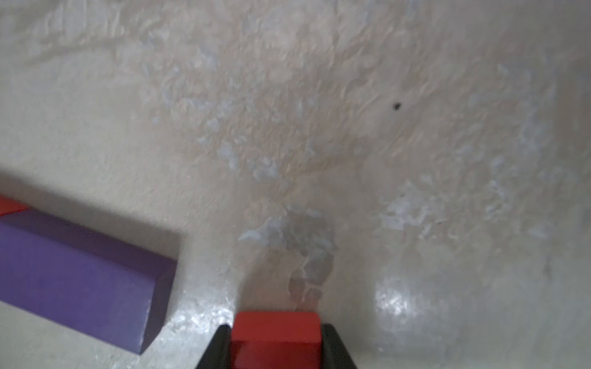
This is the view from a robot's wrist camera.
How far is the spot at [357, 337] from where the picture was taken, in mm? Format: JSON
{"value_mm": 101}
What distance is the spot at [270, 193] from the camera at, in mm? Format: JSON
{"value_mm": 96}
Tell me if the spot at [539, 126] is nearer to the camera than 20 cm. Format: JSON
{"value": true}
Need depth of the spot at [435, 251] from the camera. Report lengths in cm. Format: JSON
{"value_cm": 9.6}
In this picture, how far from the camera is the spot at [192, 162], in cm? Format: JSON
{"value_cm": 9.6}
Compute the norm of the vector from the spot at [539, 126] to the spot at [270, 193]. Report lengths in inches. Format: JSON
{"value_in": 3.4}
